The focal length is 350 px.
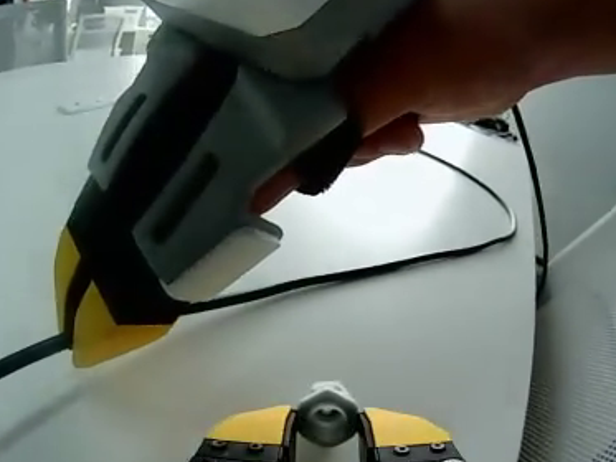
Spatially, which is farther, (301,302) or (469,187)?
(469,187)

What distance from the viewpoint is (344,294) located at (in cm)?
21.2

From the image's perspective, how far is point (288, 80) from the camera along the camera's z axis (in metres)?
0.07

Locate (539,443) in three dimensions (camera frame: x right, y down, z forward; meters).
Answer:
(0.141, 0.128, 0.150)

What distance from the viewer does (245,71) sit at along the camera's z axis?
0.07 metres

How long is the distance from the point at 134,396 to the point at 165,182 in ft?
0.31

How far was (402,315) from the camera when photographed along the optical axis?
0.677 feet

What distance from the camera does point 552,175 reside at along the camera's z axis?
1920 millimetres

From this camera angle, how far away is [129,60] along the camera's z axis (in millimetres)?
860

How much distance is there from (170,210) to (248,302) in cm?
11.0

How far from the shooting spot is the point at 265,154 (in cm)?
7.4

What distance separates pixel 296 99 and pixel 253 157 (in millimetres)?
16

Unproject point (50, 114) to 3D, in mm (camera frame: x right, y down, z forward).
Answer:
(-359, -167, 369)

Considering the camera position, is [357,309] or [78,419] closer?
[78,419]

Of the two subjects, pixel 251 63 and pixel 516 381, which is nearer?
pixel 251 63

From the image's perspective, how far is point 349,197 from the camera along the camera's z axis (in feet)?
1.11
